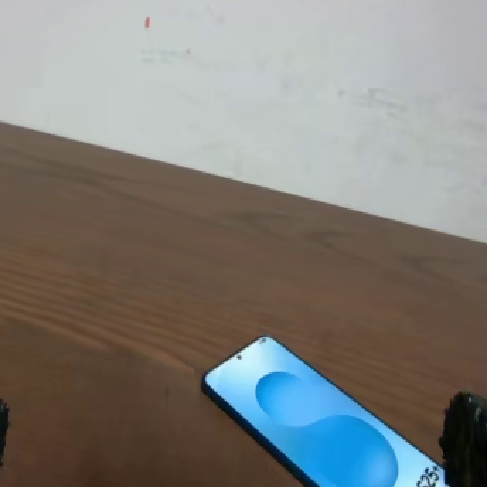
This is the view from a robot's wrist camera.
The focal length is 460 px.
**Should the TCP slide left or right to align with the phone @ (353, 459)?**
right

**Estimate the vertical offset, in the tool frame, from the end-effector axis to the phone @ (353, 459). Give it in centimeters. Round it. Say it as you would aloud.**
sixteen centimetres down

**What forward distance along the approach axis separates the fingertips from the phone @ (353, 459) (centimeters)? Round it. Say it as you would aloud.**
thirteen centimetres

